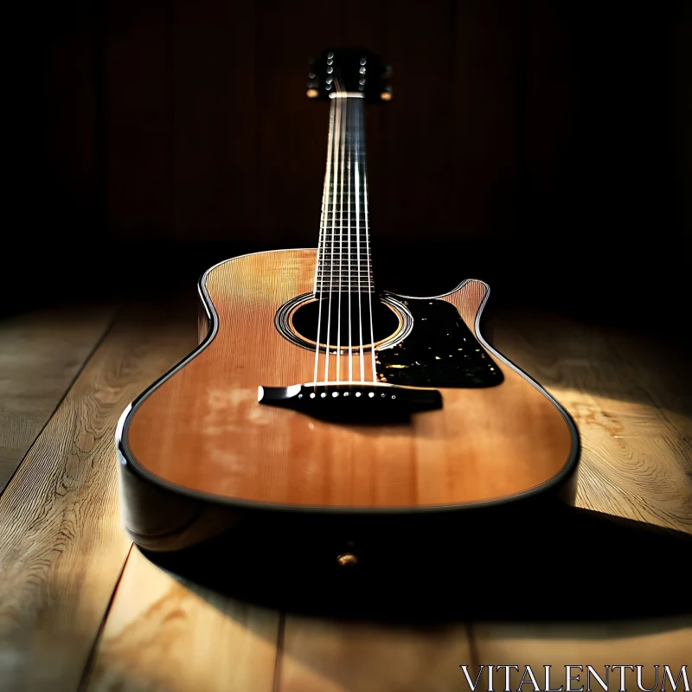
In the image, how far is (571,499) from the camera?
0.67 meters

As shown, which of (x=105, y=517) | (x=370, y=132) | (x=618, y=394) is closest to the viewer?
(x=105, y=517)

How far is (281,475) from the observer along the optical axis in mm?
646

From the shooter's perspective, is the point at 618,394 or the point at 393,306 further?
the point at 618,394

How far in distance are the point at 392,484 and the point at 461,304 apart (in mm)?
472

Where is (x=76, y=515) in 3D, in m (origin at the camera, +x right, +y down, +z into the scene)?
(-0.33, 0.21, 0.87)

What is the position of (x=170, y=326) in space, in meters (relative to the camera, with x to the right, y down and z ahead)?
(-0.37, -0.04, 1.51)

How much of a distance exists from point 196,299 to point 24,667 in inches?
44.0

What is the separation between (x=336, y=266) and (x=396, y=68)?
1068 mm

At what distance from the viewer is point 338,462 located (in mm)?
664

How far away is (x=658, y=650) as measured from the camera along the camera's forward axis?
667mm

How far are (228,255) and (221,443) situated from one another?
4.44 ft

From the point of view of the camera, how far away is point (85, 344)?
1.41 m

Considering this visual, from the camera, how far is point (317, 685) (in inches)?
24.7

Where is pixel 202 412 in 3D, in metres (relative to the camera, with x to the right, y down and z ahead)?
(-0.15, 0.07, 0.75)

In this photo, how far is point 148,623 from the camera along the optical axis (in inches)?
27.3

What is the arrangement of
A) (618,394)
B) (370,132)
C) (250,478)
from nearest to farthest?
(250,478), (618,394), (370,132)

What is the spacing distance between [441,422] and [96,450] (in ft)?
1.79

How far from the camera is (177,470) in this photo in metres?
0.66

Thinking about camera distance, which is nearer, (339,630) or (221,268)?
(339,630)

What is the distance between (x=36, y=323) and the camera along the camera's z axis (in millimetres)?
1499

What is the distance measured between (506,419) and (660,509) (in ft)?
0.96

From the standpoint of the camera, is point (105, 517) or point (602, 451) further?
point (602, 451)
